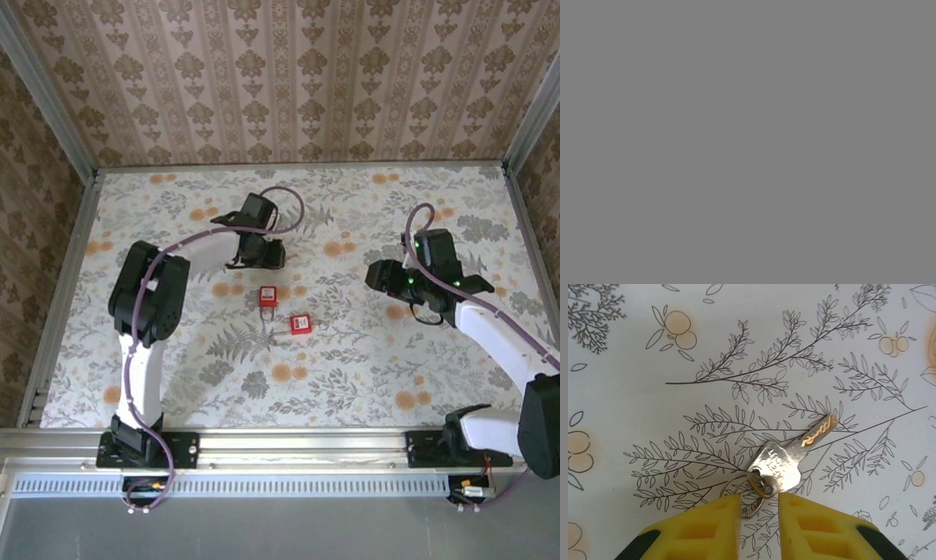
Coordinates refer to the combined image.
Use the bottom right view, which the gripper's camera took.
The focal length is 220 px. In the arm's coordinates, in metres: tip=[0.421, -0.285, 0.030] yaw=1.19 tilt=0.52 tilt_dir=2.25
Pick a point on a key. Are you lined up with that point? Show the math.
Key: pixel (778, 464)
Going straight down, the gripper lands at: (752, 496)
Error right in the picture ~ 0.012 m
Error up in the picture ~ 0.015 m
Picture right, in the arm's axes = (cos(yaw), sin(yaw)) = (cos(1.19), sin(1.19)) = (0.372, 0.928)
Picture up, in the arm's axes = (-sin(yaw), cos(yaw)) = (-0.928, 0.372)
Move = error right * picture right + error up * picture up = 0.012 * (0.372, 0.928) + 0.015 * (-0.928, 0.372) = (-0.009, 0.017) m
New position = tip + move = (0.421, -0.285) + (-0.009, 0.017) = (0.412, -0.268) m
Length of the move = sqrt((-0.009)**2 + 0.017**2) = 0.019 m
Lined up (within 0.02 m)? 0.019 < 0.02, so yes
